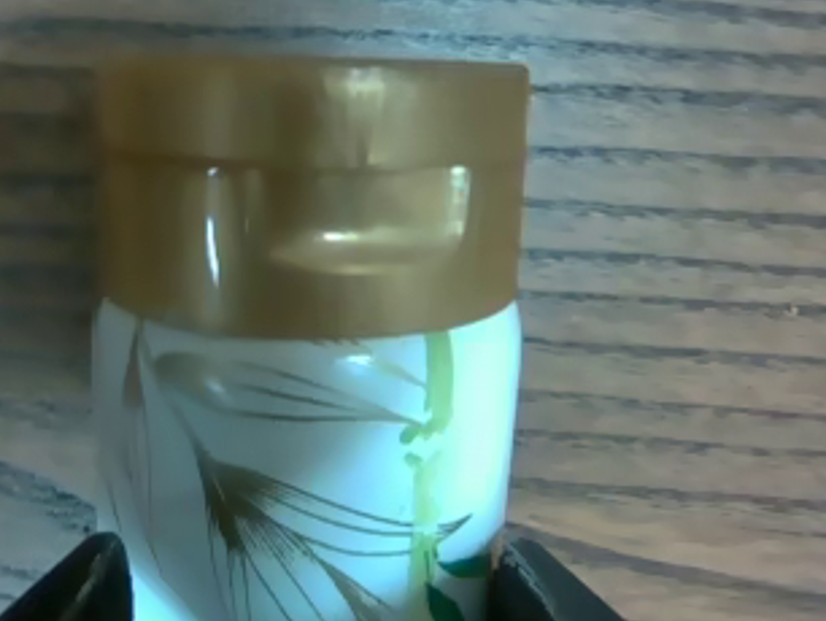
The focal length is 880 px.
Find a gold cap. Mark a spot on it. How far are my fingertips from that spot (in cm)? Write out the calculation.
Where the fingertips would meet: at (303, 585), depth ~ 9.5 cm
Gold cap: at (309, 214), depth ~ 9.1 cm
Forward = object depth - fingertip depth = 9.1 - 9.5 = -0.4 cm
Right of the fingertips ~ 0.1 cm
Down from the fingertips ~ -4.0 cm
Straight-line distance = sqrt(forward**2 + right**2 + down**2) = sqrt((-0.4)**2 + 0.1**2 + (-4.0)**2) = 4.0 cm
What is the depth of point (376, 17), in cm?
12.6
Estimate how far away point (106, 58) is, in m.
0.123
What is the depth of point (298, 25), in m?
0.125
